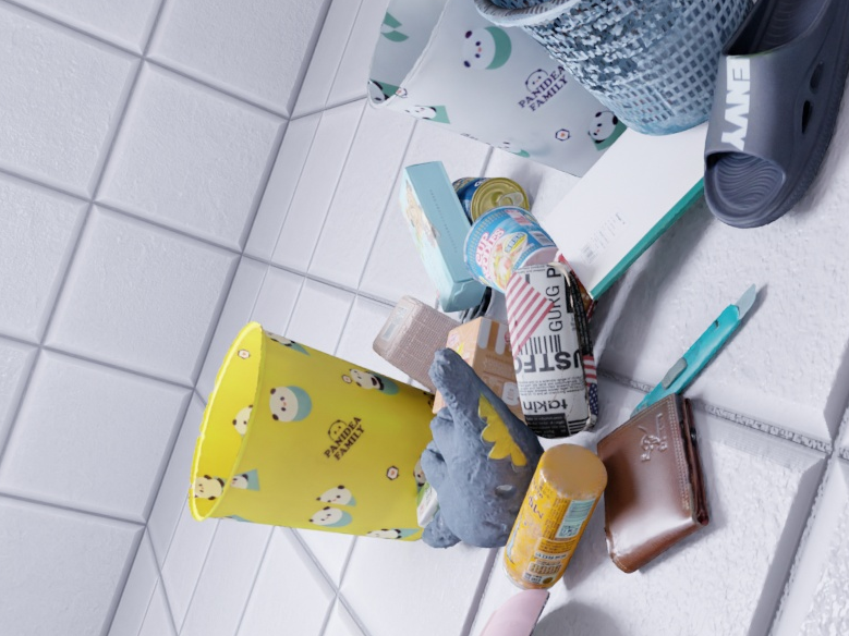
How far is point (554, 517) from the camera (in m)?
0.828
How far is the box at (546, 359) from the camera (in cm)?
93.4
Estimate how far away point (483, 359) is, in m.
1.002
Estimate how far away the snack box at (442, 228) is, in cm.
120.7
